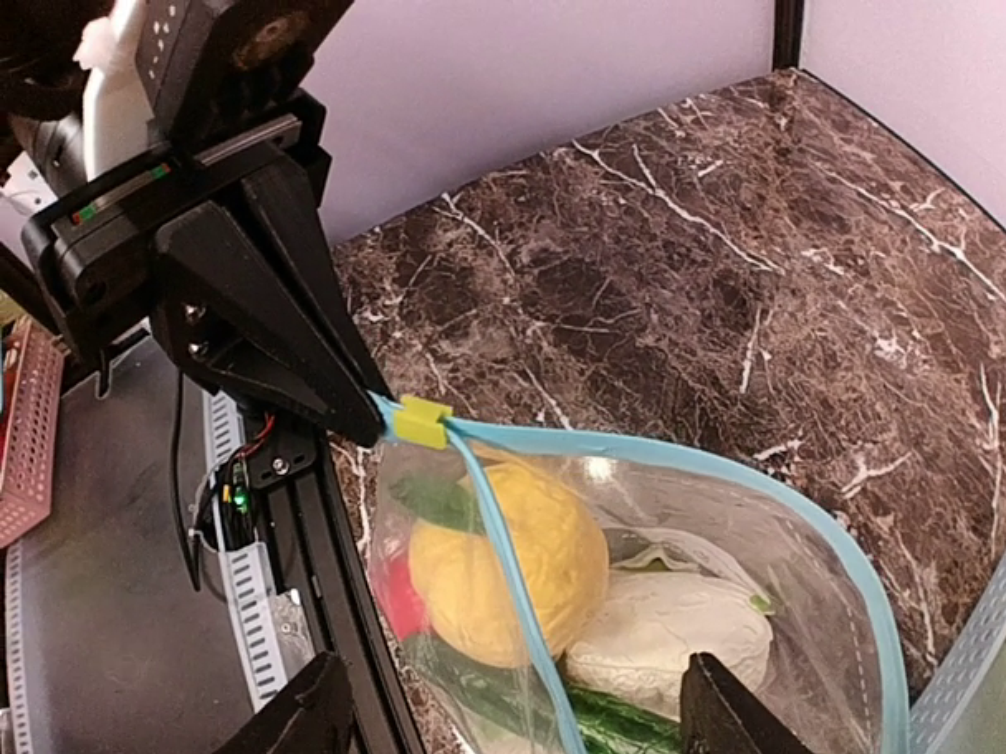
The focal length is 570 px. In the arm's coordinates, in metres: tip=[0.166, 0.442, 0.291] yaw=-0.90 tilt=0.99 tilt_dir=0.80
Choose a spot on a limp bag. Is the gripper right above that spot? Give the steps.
Limp bag: at (565, 602)
Where the gripper would land: (602, 692)
Gap right in the image: about -0.001 m
Gap up in the image: about 0.030 m
Image right, in the arm's axes = (cos(yaw), sin(yaw)) = (cos(-0.90), sin(-0.90)) = (0.622, -0.783)
Image up, in the arm's axes = (-sin(yaw), cos(yaw)) = (0.783, 0.622)
Move = gap right * image right + gap up * image up = -0.001 * (0.622, -0.783) + 0.030 * (0.783, 0.622) = (0.023, 0.019) m
Target = tip + move = (0.166, 0.442) + (0.023, 0.019) = (0.189, 0.461) m
Length of the move = sqrt(0.023^2 + 0.019^2) = 0.030 m
Lined up (within 0.02 m)? 0.030 >= 0.02, so no
